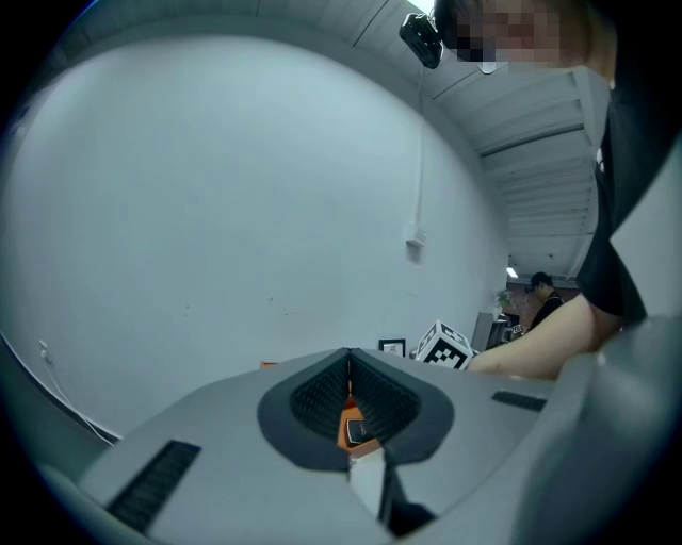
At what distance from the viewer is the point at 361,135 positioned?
0.559 m

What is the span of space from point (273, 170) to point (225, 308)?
1.443 feet

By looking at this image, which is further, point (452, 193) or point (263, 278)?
point (452, 193)

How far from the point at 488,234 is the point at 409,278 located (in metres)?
1.174

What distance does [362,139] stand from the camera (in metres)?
0.562

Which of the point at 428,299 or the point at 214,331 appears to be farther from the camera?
the point at 428,299

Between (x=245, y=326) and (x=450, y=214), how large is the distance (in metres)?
1.131

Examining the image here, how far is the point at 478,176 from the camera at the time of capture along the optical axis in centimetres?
109.2

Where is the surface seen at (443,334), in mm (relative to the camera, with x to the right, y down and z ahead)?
(143, 91, 199)

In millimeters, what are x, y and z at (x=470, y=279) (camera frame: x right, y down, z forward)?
(907, 59, 975)

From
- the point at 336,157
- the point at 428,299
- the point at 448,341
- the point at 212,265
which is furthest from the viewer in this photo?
the point at 428,299

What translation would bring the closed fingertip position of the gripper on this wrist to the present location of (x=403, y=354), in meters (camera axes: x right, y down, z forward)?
(0.269, 0.334, 0.558)

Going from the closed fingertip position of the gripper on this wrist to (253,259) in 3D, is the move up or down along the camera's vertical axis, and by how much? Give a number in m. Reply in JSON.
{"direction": "up", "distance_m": 0.088}

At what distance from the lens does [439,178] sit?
2.578ft

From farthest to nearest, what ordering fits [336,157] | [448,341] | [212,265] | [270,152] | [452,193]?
[452,193]
[336,157]
[270,152]
[212,265]
[448,341]

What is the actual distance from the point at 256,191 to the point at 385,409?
54.8cm

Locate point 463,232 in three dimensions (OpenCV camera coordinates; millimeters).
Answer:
(788, -255, 904)

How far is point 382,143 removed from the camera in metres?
0.604

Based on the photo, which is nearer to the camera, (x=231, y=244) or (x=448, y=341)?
(x=448, y=341)

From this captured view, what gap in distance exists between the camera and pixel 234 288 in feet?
1.337

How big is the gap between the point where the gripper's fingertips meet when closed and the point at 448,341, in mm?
172

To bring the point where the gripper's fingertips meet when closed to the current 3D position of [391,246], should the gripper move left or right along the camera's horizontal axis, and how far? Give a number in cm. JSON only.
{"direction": "right", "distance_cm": 18.9}

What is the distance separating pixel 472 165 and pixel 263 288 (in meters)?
1.796

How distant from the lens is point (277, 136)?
42.7 centimetres

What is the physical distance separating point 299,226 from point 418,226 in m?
0.482

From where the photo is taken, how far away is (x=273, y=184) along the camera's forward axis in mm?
438

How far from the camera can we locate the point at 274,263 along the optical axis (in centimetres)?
45.3
